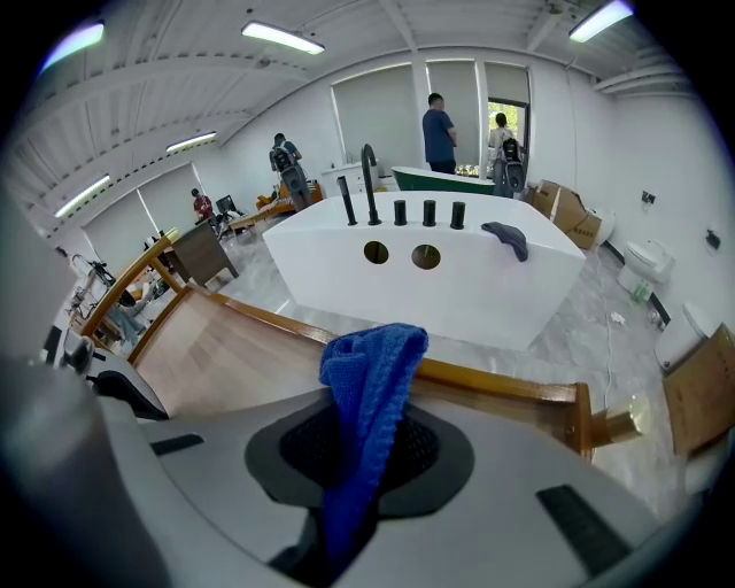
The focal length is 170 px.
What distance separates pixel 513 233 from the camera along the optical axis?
0.434 m

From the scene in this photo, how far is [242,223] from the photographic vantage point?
260.3cm

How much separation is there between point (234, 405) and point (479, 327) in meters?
0.903

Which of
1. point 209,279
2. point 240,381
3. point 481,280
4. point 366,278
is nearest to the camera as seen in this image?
point 240,381

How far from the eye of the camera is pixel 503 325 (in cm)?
66.5

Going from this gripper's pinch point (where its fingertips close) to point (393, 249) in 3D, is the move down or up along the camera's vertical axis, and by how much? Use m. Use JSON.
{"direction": "up", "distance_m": 0.267}

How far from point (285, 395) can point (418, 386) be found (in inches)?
4.09

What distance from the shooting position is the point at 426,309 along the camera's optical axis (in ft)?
2.627

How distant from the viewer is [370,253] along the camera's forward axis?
0.734 m

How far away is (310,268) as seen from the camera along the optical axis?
934 mm

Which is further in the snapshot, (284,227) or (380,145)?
(380,145)

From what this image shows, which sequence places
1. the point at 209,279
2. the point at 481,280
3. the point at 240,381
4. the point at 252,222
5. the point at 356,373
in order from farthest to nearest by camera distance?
1. the point at 252,222
2. the point at 209,279
3. the point at 481,280
4. the point at 240,381
5. the point at 356,373

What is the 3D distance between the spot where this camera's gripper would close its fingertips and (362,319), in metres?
0.970

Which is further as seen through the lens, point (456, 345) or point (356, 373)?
point (456, 345)

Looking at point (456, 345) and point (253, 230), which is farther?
point (253, 230)

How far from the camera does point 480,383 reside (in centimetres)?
9.4

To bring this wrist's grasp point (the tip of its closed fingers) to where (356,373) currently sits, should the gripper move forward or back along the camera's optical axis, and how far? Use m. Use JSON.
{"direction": "back", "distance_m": 0.026}

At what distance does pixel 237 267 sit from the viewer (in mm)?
2111

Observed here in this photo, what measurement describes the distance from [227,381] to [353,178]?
3513 millimetres

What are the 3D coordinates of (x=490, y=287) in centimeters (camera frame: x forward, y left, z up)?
(58.3, -49.0, 6.3)

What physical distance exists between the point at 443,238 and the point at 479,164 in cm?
324.7

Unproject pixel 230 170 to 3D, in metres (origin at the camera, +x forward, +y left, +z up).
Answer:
(3.532, 3.811, 3.832)

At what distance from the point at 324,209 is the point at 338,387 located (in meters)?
1.295

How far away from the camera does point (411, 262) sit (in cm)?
66.9

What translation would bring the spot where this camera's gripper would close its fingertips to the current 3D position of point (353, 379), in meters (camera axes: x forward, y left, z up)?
(-0.026, -0.002, 0.017)

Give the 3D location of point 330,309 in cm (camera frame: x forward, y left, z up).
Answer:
(114.5, 22.0, -3.6)

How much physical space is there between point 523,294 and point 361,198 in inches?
44.95
